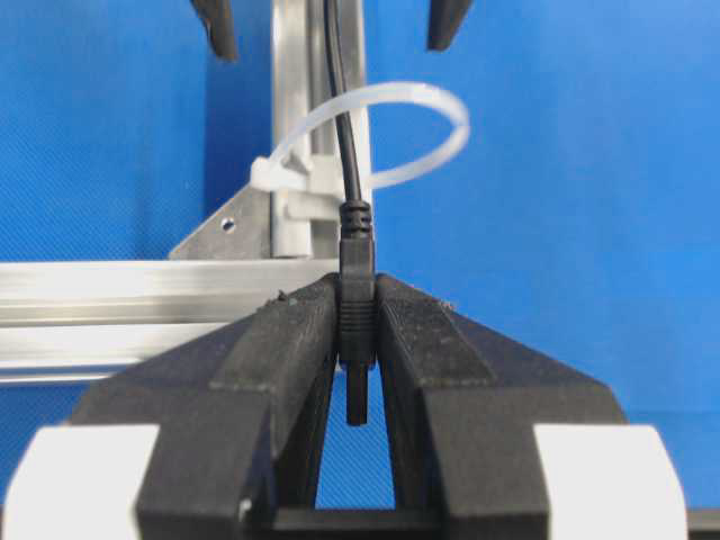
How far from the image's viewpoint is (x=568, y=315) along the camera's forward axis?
240 millimetres

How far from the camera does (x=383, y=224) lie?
0.24 m

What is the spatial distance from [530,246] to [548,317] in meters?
0.03

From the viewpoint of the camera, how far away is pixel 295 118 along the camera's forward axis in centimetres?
22.1

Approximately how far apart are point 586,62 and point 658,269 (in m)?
0.09

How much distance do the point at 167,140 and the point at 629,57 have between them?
179mm

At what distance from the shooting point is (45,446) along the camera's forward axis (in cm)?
6.8

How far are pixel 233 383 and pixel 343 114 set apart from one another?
0.361 feet

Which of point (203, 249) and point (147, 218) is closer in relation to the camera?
point (203, 249)

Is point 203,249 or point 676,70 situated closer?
point 203,249

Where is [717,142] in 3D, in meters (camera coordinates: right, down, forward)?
(0.140, -0.047, 0.270)

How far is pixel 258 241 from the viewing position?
0.21 meters

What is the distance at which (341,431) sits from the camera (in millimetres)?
217

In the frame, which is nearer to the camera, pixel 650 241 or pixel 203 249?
pixel 203 249

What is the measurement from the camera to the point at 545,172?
257 millimetres

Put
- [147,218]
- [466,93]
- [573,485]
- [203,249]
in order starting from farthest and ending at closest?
[466,93] > [147,218] > [203,249] > [573,485]

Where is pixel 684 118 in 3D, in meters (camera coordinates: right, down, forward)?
(0.129, -0.056, 0.272)

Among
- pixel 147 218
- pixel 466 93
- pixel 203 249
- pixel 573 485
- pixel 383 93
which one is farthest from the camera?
pixel 466 93

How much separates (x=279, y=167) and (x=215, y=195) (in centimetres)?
4.4

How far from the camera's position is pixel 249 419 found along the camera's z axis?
0.07 m

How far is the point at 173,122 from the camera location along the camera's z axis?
24.7 centimetres

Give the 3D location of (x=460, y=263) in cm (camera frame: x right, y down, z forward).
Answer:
(3.8, 0.0, 24.2)

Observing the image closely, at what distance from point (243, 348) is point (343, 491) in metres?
0.13
